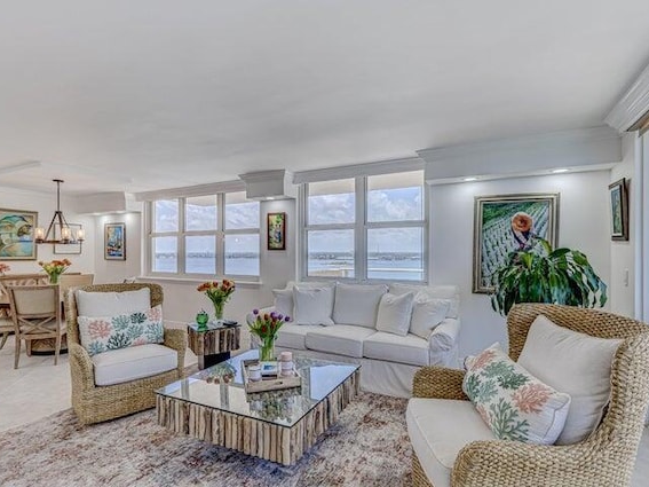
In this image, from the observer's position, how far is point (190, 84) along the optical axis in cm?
231

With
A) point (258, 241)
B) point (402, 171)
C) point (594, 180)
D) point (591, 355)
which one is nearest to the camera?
point (591, 355)

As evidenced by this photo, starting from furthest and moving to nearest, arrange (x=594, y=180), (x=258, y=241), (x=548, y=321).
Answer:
(x=258, y=241), (x=594, y=180), (x=548, y=321)

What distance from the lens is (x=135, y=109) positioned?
107 inches

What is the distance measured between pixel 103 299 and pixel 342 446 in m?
2.26

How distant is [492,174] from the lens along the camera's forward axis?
364 cm

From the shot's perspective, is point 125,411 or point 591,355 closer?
point 591,355

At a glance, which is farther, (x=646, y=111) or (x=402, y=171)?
(x=402, y=171)

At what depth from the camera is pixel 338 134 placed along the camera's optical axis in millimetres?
3366

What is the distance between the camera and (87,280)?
6428mm

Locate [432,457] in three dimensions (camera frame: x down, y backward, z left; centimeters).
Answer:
(86, -155, -43)

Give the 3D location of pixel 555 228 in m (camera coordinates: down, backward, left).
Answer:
(-0.14, -3.64, -2.17)

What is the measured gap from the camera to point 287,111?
2802mm

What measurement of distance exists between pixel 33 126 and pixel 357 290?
3.26 m

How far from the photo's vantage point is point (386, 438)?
2.60 meters

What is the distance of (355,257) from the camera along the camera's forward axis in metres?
4.77

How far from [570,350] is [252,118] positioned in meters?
2.50

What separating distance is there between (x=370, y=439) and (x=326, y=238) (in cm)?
279

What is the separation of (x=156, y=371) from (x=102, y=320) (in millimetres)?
595

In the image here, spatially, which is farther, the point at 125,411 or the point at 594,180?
the point at 594,180

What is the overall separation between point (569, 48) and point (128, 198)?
250 inches

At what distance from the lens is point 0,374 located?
12.5 ft

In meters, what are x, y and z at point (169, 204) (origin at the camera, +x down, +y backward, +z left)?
(-0.66, -6.46, 2.63)
